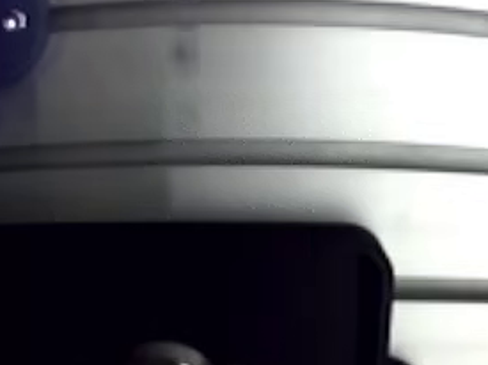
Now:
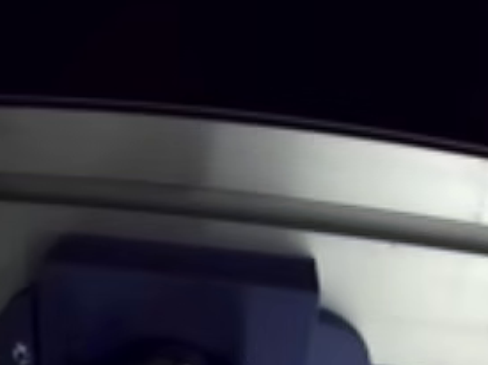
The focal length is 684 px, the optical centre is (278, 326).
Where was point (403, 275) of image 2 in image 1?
out of view
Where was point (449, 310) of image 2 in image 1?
out of view
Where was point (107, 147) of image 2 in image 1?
out of view
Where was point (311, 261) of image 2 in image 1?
out of view
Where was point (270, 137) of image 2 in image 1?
out of view
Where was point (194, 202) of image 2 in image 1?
out of view
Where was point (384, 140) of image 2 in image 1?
out of view
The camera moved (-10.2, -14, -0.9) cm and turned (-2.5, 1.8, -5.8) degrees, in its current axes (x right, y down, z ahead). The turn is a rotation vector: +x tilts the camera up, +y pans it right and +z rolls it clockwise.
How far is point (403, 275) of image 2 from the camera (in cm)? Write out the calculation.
In image 1: out of view, so can't triangulate
Estimated depth ≈ 19.7 cm
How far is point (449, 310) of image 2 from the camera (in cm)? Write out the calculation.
In image 1: out of view, so can't triangulate
Estimated depth ≈ 20.2 cm
